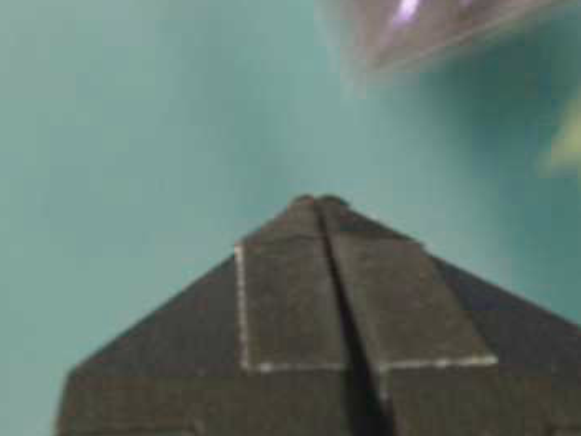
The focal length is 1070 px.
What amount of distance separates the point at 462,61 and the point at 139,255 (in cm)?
10.1

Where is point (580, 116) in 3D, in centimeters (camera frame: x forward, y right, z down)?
(26.9, 7.2, -2.5)

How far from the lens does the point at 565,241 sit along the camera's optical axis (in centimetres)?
27.7

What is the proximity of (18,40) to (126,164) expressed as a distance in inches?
1.71

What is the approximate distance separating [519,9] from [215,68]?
0.080m

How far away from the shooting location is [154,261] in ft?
0.964

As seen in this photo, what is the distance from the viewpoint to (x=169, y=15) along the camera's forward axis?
0.276 metres

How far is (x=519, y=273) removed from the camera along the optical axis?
0.280 meters

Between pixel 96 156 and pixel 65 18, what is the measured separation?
0.037 metres

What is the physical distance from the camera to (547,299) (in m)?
0.281

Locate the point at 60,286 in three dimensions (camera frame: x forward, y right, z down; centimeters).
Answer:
(29.9, -6.5, 1.9)

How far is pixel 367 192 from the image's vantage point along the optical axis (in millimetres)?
281

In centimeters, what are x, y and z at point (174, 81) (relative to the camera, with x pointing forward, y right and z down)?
(28.0, -3.1, -3.6)

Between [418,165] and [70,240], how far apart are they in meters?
0.098

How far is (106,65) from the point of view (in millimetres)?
282

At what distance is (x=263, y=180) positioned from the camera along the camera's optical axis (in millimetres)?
284

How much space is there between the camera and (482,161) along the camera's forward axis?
0.275m

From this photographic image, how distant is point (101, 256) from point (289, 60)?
0.076 meters
